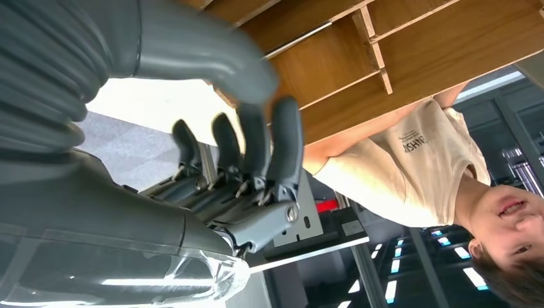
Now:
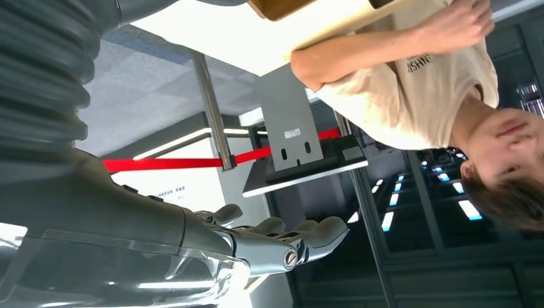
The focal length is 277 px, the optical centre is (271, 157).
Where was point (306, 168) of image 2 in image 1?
[306, 244]
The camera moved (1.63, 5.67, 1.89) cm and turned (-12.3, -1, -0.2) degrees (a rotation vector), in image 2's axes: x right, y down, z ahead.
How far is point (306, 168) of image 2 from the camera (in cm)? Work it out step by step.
Same point in image 1: (306, 244)
Lens distortion: small
With the camera's turn undone = (306, 244) rotated by (12.3, 1, 0.2) degrees = (309, 182)
Shift in y = 182 − 168 = 14 px
Pixels from centre = 182 − 157 = 25 px
Depth = (focal length × move down − pixels from centre × move ahead) / shift = (277 × 5.67 − 25 × 1.89) / 14 = (1570.59 − 47.25) / 14 = 1523.34 / 14 = 108.8 cm
